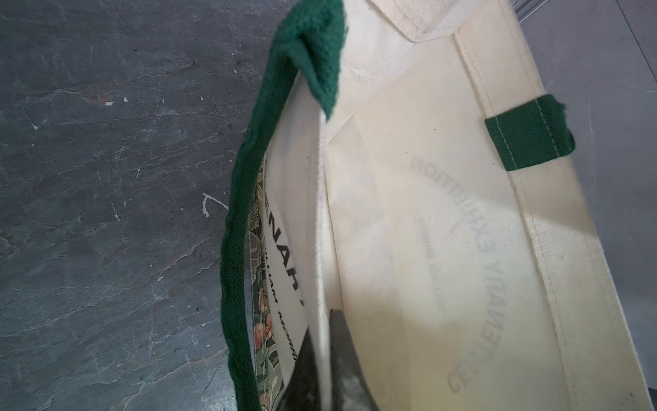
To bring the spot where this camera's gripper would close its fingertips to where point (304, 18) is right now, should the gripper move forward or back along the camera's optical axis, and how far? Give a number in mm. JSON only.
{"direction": "back", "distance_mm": 28}

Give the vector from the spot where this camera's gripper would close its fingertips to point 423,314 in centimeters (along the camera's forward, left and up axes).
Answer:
(12.0, -8.8, -5.1)

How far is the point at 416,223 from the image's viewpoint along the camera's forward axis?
0.23m

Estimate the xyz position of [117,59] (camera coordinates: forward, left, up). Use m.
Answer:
(0.245, 0.226, 0.139)

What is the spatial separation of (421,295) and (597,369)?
113 mm

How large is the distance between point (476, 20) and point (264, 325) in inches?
11.29

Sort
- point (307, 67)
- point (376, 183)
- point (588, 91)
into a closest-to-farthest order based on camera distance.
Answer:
point (307, 67)
point (376, 183)
point (588, 91)

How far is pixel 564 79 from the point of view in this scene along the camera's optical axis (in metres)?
0.56

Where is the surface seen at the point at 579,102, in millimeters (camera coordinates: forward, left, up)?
(548, -599, 215)

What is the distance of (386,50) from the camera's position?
0.14 m

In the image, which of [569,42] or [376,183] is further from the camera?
[569,42]

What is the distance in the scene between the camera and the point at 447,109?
0.580 ft

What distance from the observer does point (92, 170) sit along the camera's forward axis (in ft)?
0.71

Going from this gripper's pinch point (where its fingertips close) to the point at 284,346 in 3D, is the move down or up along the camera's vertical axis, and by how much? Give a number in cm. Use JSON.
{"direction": "down", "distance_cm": 2.4}

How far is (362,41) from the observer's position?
0.426 ft

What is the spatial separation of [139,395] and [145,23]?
14.07 inches

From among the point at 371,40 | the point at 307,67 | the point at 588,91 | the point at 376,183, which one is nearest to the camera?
the point at 307,67

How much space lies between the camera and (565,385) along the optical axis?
154mm

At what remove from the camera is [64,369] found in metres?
0.18

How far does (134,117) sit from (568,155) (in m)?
0.37

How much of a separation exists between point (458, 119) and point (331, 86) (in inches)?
5.81

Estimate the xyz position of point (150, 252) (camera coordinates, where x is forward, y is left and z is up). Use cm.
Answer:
(22.2, 17.2, -4.9)

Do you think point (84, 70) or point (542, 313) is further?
point (84, 70)

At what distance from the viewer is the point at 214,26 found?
0.981ft

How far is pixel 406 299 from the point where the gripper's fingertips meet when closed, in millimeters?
160

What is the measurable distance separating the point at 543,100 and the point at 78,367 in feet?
1.28
